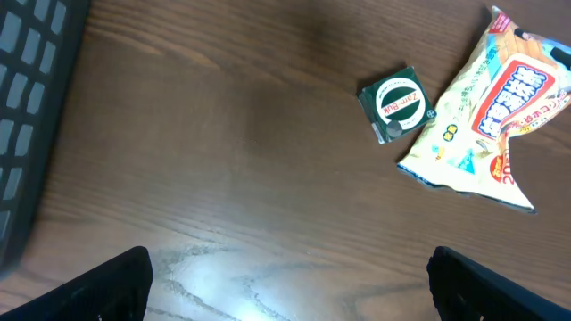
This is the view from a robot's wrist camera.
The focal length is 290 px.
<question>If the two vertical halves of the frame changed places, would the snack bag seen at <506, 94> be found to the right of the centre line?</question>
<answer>No</answer>
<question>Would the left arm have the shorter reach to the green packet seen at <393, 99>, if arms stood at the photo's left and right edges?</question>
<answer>No</answer>
